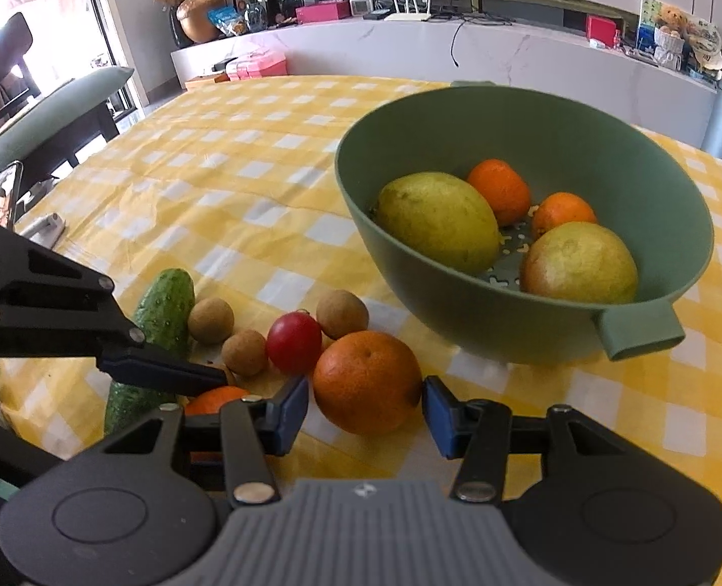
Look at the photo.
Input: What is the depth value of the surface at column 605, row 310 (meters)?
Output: I'd say 0.10 meters.
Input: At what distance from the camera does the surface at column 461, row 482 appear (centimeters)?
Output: About 6 centimeters from the camera.
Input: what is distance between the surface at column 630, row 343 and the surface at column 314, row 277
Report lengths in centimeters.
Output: That's roughly 18 centimeters.
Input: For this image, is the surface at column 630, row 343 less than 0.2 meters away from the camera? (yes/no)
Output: Yes.
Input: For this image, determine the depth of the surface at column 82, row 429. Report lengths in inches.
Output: Estimated at 7 inches.
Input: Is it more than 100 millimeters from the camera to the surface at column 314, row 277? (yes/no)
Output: Yes.
